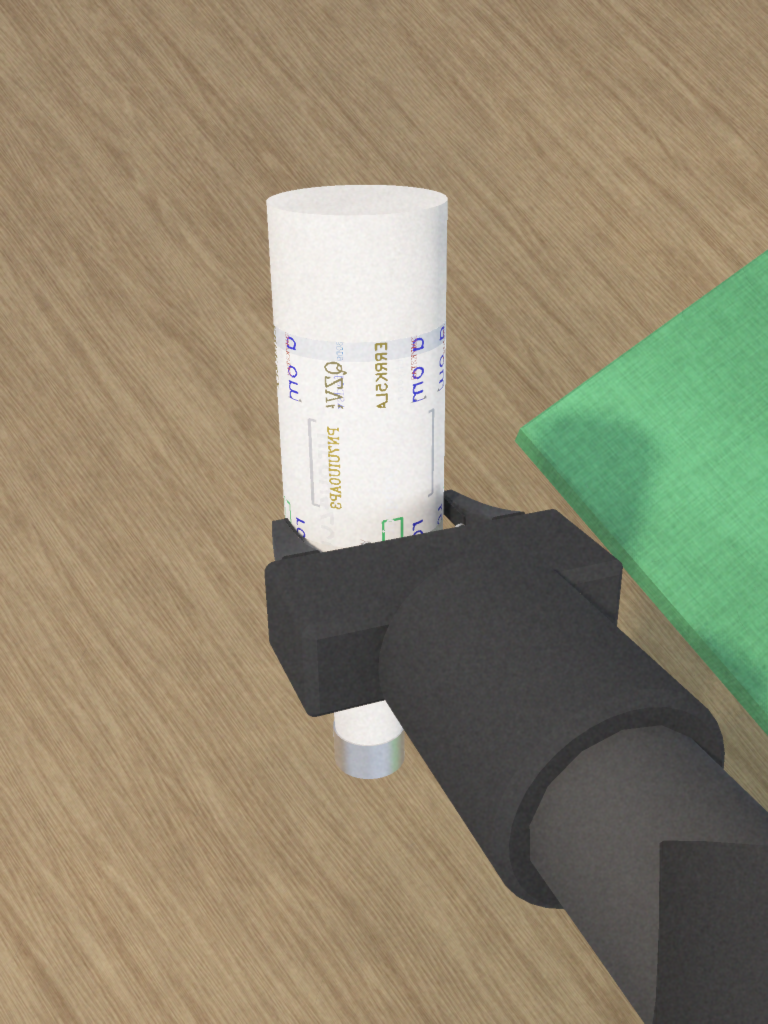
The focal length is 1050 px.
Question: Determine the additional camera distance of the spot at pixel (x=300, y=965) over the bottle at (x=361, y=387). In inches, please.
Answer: 45.6 in.

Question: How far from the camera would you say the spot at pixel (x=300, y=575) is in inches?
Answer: 12.7 in.

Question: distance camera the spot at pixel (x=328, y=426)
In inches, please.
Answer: 13.9 in.

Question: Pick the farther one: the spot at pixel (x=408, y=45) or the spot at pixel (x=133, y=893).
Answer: The spot at pixel (x=408, y=45).

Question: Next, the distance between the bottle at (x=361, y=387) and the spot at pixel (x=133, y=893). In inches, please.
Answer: 53.8 in.

